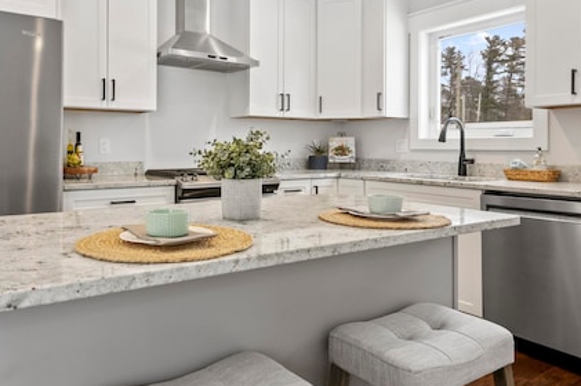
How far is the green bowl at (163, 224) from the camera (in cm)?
119.2
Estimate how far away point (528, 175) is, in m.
3.066
